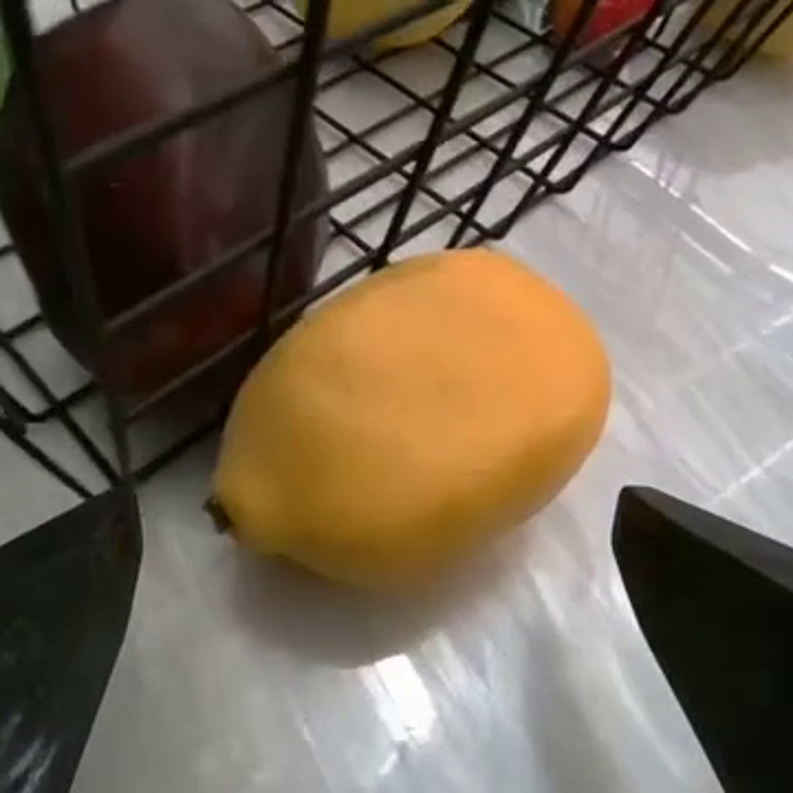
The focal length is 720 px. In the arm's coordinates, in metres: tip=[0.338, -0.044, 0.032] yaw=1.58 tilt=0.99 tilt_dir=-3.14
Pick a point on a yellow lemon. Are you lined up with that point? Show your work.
Yellow lemon: at (415, 419)
Where the gripper would land, going straight down: (378, 524)
Offset right in the picture ≈ 0.006 m
Offset up in the picture ≈ 0.014 m
Picture right, in the arm's axes = (cos(yaw), sin(yaw)) = (cos(1.58), sin(1.58)) = (-0.009, 1.000)
Picture up, in the arm's axes = (-sin(yaw), cos(yaw)) = (-1.000, -0.009)
Move = offset right * picture right + offset up * picture up = 0.006 * (-0.009, 1.000) + 0.014 * (-1.000, -0.009) = (-0.014, 0.006) m
Goal = tip + move = (0.338, -0.044) + (-0.014, 0.006) = (0.324, -0.038) m
Length of the move = sqrt((-0.014)^2 + 0.006^2) = 0.015 m
Lined up (within 0.02 m)? 0.015 < 0.02, so yes
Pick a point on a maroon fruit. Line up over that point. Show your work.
Maroon fruit: at (150, 199)
Where the gripper would land, going straight down: (378, 524)
Offset right in the picture ≈ -0.036 m
Offset up in the picture ≈ 0.043 m
Picture right, in the arm's axes = (cos(yaw), sin(yaw)) = (cos(1.58), sin(1.58)) = (-0.009, 1.000)
Picture up, in the arm's axes = (-sin(yaw), cos(yaw)) = (-1.000, -0.009)
Move = offset right * picture right + offset up * picture up = -0.036 * (-0.009, 1.000) + 0.043 * (-1.000, -0.009) = (-0.043, -0.036) m
Goal = tip + move = (0.338, -0.044) + (-0.043, -0.036) = (0.295, -0.080) m
Length of the move = sqrt((-0.043)^2 + (-0.036)^2) = 0.056 m
Lined up already (within 0.02 m)? 0.056 >= 0.02, so no
